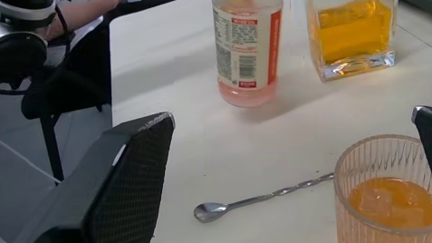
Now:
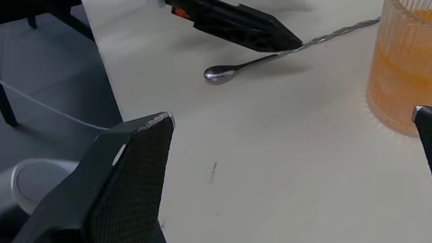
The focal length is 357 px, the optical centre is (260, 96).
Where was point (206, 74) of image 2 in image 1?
[195, 212]
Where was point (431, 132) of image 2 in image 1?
on the gripper
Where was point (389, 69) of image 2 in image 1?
[345, 240]
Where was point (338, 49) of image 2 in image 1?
[321, 195]
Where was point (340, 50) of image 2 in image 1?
[323, 196]
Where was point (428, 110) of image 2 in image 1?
on the gripper
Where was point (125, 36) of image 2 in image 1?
hidden
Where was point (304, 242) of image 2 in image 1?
out of view
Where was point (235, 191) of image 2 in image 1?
out of view
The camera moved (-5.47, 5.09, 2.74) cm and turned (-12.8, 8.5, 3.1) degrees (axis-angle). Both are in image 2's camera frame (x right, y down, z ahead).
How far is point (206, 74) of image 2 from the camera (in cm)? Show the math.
Match in image 1: (195, 212)
Lens distortion: small
With the camera's turn undone = (195, 212) rotated by (12.8, -8.5, -3.1) degrees = (147, 136)
Parallax in y = 136 - 74 = 62 px
Pixels from centre = 136 - 96 = 40 px
Depth = (focal length * move down - pixels from centre * move ahead) / parallax = (357 * 5.09 - 40 * 2.74) / 62 = (1817.13 - 109.6) / 62 = 1707.53 / 62 = 27.5 cm
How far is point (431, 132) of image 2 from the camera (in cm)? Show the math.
Match in image 1: it moves with the camera, so can't triangulate
Depth by eye: about 9.3 cm
